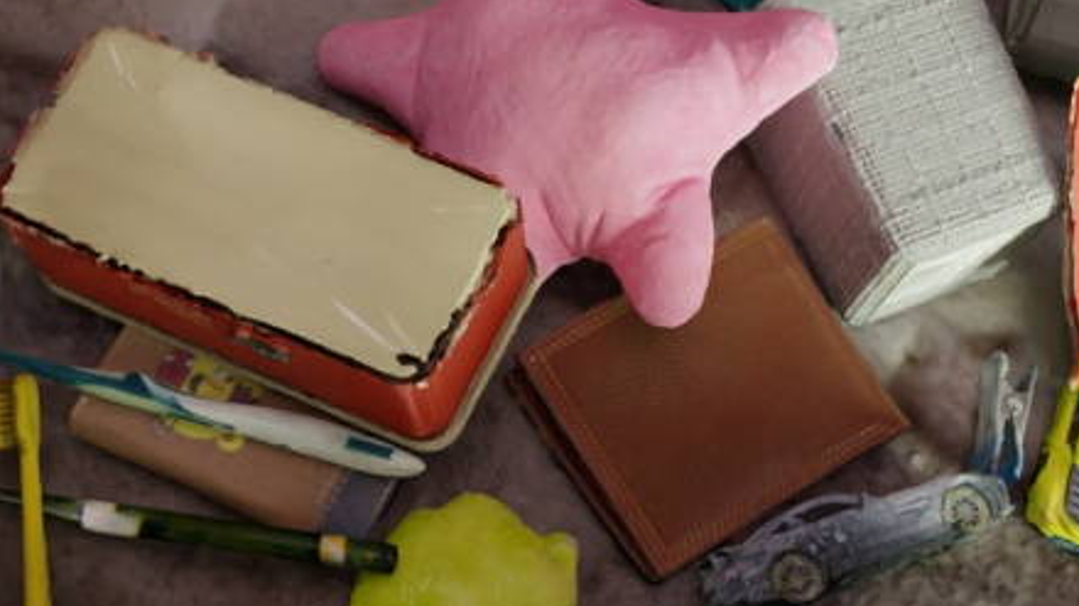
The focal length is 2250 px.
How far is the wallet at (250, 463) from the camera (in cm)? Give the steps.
Opposite edges: (99, 361), (394, 497)
Physical size ≈ 11.6 cm
Size in the image = sqrt((394 - 99)^2 + (497 - 361)^2) = 325 px
Depth = focal length * physical size / size in the image = 2250 * 11.6 / 325 = 80.3 cm
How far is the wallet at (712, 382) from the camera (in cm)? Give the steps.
Opposite edges: (578, 489), (842, 322)
Physical size ≈ 11.7 cm
Size in the image = sqrt((842 - 578)^2 + (489 - 322)^2) = 312 px
Depth = focal length * physical size / size in the image = 2250 * 11.7 / 312 = 84.4 cm
